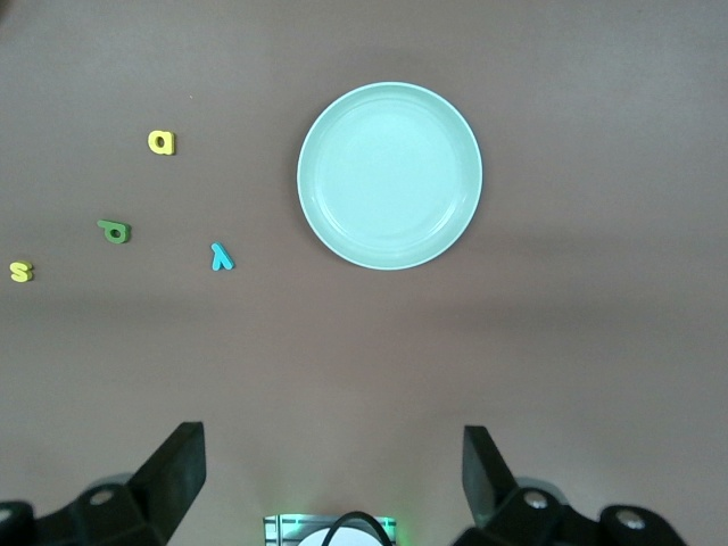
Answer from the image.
<question>Depth reading at the blue plate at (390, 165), in cm?</question>
<answer>48.8 centimeters</answer>
<question>Is the blue plate right of the gripper or left of it?</question>
<answer>Right</answer>
<question>In the gripper's own coordinates, how far up or down is the blue plate from its approach axis, in cm?</question>
<answer>14.2 centimeters up</answer>
